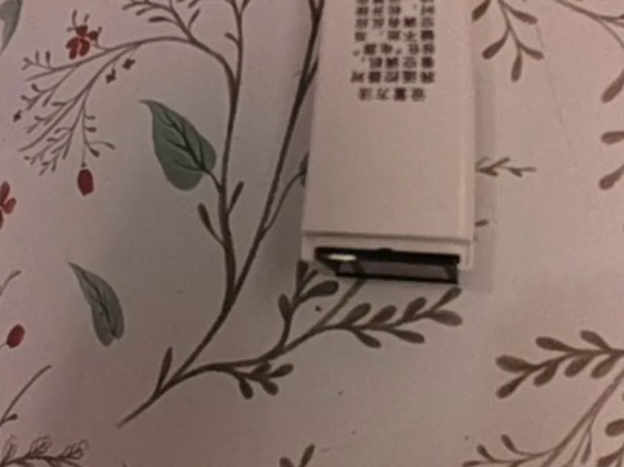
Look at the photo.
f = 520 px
what is distance of point (x=9, y=364) to the camera
[inches]
I'd say 5.2 in.
For point (x=374, y=321) and point (x=209, y=65), which is farther from the camera?
I'd go with point (x=209, y=65).
2 in: is point (x=108, y=317) farther than that from the camera? Answer yes or no.
yes
I need to know: is point (x=278, y=450) over 8.4 in from the camera? Answer yes or no.
no
Please report the distance between the lens and point (x=43, y=315). [inches]
I'd estimate 5.1 in.
Any idea how far point (x=278, y=450) is from point (x=43, y=315) (inches)?
Estimated: 3.0 in.
How far do you reckon point (x=108, y=317) is from point (x=472, y=392) (inches)?
About 3.5 in apart.
Please report the distance between the lens and point (x=472, y=392). [inches]
3.9 in, roughly.
